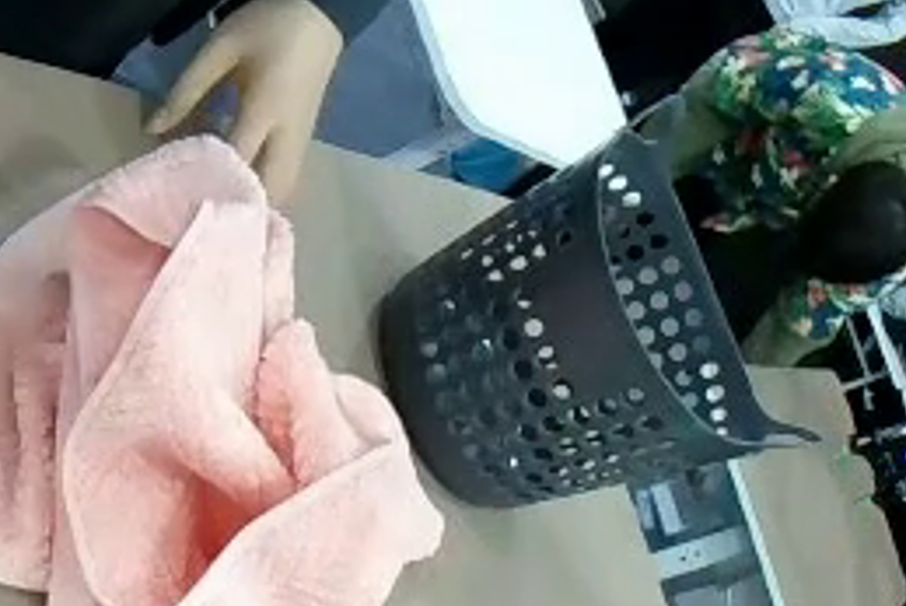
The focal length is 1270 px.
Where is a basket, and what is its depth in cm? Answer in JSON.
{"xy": [554, 352], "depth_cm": 80.8}
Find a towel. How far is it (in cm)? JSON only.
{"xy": [215, 502], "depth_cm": 57.4}
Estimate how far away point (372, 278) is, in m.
0.917
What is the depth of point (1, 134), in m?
0.616
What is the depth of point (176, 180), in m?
0.559
